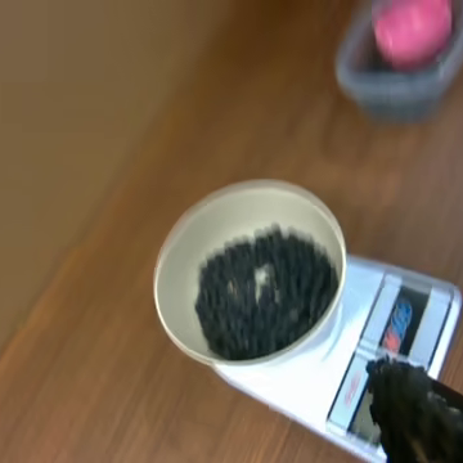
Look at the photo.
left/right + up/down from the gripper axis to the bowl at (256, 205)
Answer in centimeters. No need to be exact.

Right 6 centimeters; down 8 centimeters

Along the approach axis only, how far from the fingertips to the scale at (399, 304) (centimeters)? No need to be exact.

22 centimeters

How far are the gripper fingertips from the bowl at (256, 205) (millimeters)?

308 millimeters

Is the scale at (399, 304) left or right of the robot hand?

Right

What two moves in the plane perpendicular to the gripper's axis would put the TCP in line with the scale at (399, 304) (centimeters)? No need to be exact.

Right 18 centimeters; down 14 centimeters

